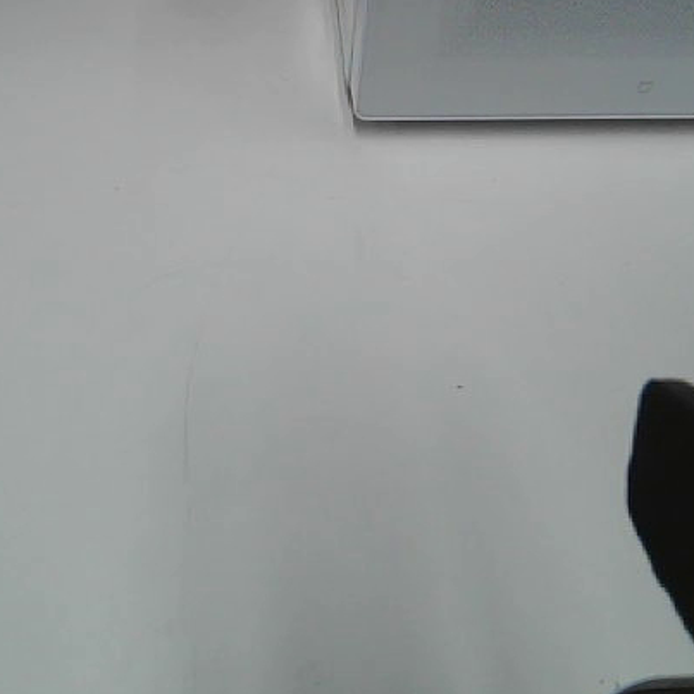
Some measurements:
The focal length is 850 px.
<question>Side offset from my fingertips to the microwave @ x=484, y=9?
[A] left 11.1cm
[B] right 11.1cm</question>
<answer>B</answer>
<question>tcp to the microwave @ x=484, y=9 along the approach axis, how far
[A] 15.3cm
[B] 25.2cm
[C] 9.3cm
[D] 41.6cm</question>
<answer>D</answer>
